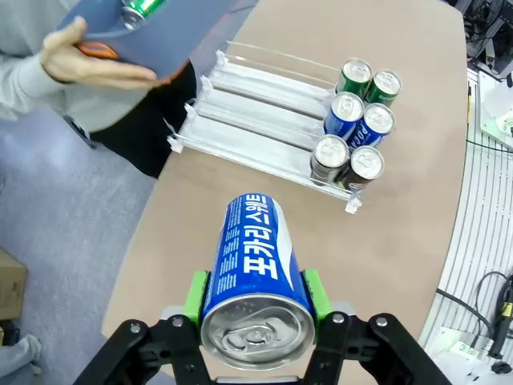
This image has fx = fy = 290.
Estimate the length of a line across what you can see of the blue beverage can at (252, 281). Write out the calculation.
Physical size ≈ 4.2 cm
Opposite edges: (210, 277), (304, 286)
Apparent size = √((304 − 210)² + (286 − 277)²) = 94 px
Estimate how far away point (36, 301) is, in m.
1.36
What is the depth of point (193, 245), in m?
0.52
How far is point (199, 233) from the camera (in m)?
0.53
